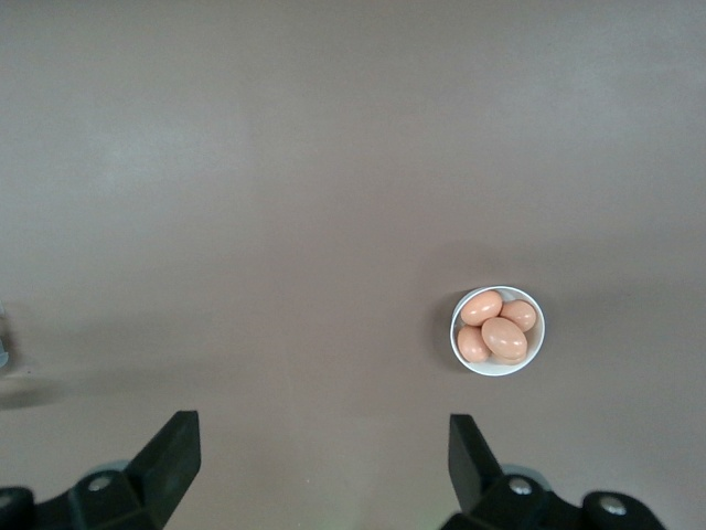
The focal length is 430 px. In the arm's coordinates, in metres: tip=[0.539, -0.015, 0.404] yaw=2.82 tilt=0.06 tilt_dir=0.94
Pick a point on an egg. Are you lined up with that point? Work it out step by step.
Egg: pixel (483, 306)
Where the gripper would land: (349, 259)
Error right in the picture ≈ 0.163 m
Error up in the picture ≈ -0.052 m
Picture right, in the arm's axes = (cos(yaw), sin(yaw)) = (cos(2.82), sin(2.82)) = (-0.949, 0.316)
Picture up, in the arm's axes = (-sin(yaw), cos(yaw)) = (-0.316, -0.949)
Move = error right · picture right + error up · picture up = 0.163 · (-0.949, 0.316) + (-0.052) · (-0.316, -0.949) = (-0.138, 0.101) m
New position = tip + move = (0.539, -0.015) + (-0.138, 0.101) = (0.401, 0.086) m
Distance to move = √((-0.138)² + 0.101²) = 0.171 m
Lined up (within 0.02 m)? 0.171 ≥ 0.02, so no
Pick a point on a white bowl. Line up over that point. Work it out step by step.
White bowl: pixel (493, 369)
Where the gripper would land: (349, 259)
Error right in the picture ≈ 0.180 m
Error up in the picture ≈ -0.136 m
Picture right, in the arm's axes = (cos(yaw), sin(yaw)) = (cos(2.82), sin(2.82)) = (-0.949, 0.316)
Picture up, in the arm's axes = (-sin(yaw), cos(yaw)) = (-0.316, -0.949)
Move = error right · picture right + error up · picture up = 0.180 · (-0.949, 0.316) + (-0.136) · (-0.316, -0.949) = (-0.128, 0.186) m
New position = tip + move = (0.539, -0.015) + (-0.128, 0.186) = (0.411, 0.171) m
Distance to move = √((-0.128)² + 0.186²) = 0.226 m
Already lined up (within 0.02 m)? 0.226 ≥ 0.02, so no
